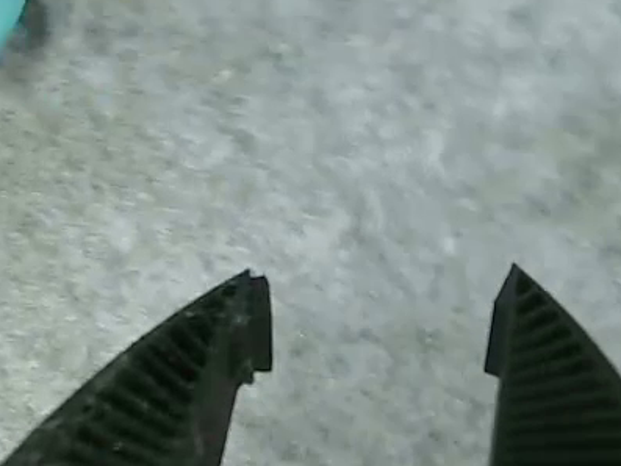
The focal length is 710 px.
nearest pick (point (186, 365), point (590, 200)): Point (186, 365).
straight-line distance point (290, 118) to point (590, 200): 3 in.
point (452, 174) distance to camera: 7 in.
